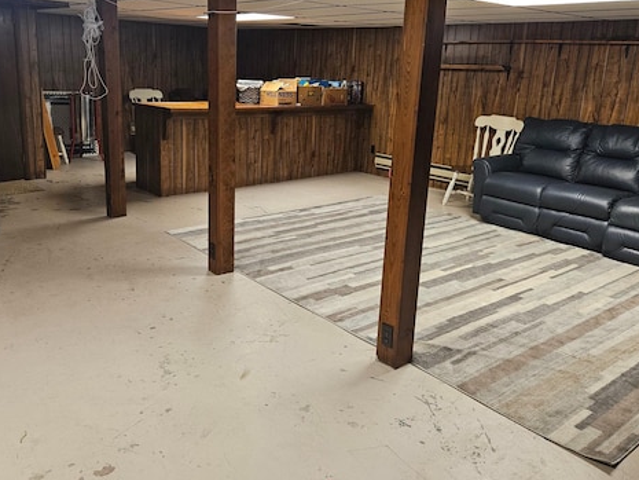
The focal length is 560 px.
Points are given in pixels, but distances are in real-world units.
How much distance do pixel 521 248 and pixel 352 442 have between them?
3032mm

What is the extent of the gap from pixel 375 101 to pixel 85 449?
6.25 metres

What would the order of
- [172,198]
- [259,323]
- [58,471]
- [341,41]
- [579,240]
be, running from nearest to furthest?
[58,471]
[259,323]
[579,240]
[172,198]
[341,41]

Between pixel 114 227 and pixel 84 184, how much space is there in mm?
1833

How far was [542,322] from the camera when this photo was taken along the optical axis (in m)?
3.48

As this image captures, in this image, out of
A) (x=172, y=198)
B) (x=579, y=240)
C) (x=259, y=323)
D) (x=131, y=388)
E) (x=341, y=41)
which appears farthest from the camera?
(x=341, y=41)

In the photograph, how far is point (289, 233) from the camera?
4992 millimetres

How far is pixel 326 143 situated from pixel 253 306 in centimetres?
437

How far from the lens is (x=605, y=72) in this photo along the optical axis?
213 inches

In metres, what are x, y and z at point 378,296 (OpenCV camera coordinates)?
(0.38, 0.36, 3.73)

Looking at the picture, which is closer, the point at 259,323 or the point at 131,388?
the point at 131,388

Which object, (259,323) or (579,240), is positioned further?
(579,240)

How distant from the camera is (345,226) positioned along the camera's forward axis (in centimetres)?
529

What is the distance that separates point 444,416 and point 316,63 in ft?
21.8

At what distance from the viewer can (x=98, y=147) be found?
8.25 metres

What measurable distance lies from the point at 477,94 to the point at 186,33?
5025mm

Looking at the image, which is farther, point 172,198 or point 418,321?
point 172,198

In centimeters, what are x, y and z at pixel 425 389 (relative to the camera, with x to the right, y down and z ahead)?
(50, 71, 275)

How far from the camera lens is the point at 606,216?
4.67 metres

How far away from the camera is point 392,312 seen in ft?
9.42

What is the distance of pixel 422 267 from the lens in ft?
14.1

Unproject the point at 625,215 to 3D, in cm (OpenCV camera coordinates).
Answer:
(242, -20, 453)

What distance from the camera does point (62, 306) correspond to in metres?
3.33
